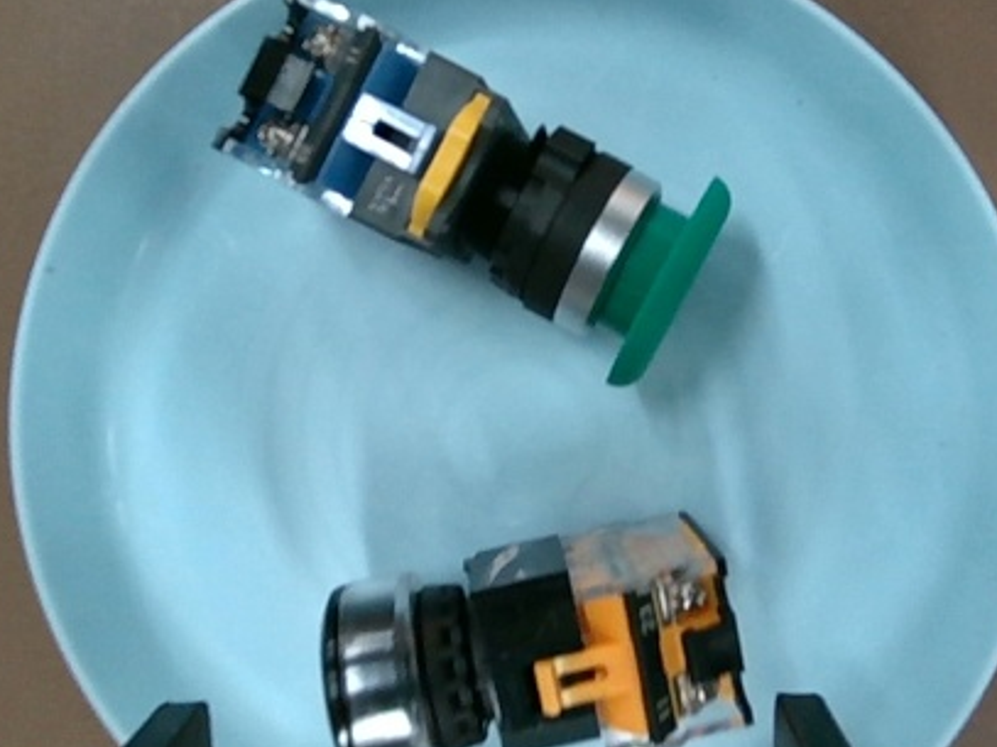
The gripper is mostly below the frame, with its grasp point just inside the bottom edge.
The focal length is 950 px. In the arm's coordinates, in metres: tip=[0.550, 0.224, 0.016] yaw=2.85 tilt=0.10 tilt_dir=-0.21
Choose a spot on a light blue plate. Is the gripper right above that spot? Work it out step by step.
Light blue plate: pixel (275, 407)
Where the gripper would land: (499, 716)
Error right in the image ~ -0.047 m
Error up in the image ~ 0.051 m
Image right, in the arm's axes = (cos(yaw), sin(yaw)) = (cos(2.85), sin(2.85)) = (-0.958, 0.287)
Image up, in the arm's axes = (-sin(yaw), cos(yaw)) = (-0.287, -0.958)
Move = error right * image right + error up * image up = -0.047 * (-0.958, 0.287) + 0.051 * (-0.287, -0.958) = (0.030, -0.062) m
Goal = tip + move = (0.550, 0.224) + (0.030, -0.062) = (0.580, 0.162) m
Distance to move = sqrt(0.030**2 + (-0.062)**2) = 0.069 m
Lined up (within 0.02 m)? 0.069 >= 0.02, so no
